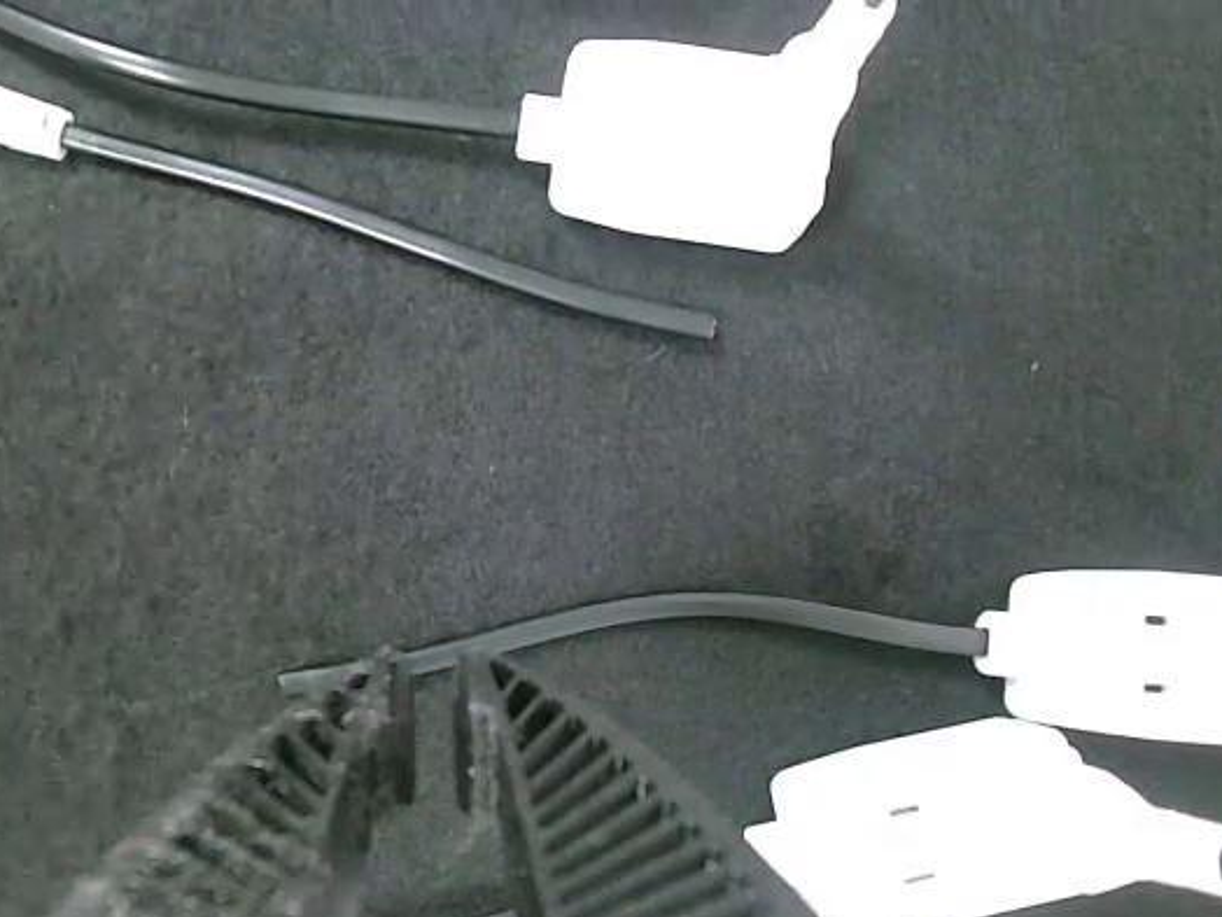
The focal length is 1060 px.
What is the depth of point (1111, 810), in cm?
17.7
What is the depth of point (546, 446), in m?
0.202
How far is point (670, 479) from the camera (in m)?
0.201
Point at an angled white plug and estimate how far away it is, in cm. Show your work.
Position in the image: (677, 141)
Edges: (521, 126), (838, 126)
Apparent size = 838 - 521 = 317 px
Actual size ≈ 5.7 cm
Depth = focal length · actual size / apparent size = 1060 · 5.7 / 317 = 19.1 cm
